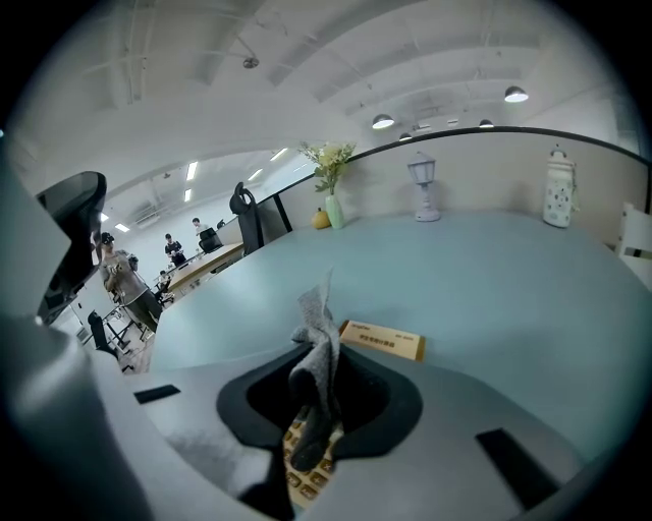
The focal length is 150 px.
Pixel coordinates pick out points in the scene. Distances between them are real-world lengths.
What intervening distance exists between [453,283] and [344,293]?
0.494ft

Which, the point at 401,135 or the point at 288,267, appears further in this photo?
the point at 401,135

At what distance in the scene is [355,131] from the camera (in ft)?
13.079

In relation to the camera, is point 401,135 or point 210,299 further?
point 401,135

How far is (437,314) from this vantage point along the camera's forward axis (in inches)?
5.45

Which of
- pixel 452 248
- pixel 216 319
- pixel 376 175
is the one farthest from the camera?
pixel 376 175

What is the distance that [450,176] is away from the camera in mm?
357

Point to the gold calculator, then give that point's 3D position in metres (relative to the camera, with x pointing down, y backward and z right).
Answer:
[382, 339], at (0.066, -0.124, 0.050)

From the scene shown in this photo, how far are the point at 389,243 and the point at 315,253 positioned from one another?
19.1 cm

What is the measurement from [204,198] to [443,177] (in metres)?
6.236

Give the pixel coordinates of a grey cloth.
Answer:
(318, 346)

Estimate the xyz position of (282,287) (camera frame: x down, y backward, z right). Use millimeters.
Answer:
(46, -301, -87)

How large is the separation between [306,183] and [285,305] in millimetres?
647

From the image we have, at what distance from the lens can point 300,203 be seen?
2.570 ft

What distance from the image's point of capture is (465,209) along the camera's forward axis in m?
0.373

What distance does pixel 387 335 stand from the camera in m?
0.125

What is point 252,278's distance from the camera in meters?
0.404

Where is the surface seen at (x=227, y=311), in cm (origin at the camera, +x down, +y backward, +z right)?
(9.7, -28.0, -20.3)

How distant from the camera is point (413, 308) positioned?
0.159m
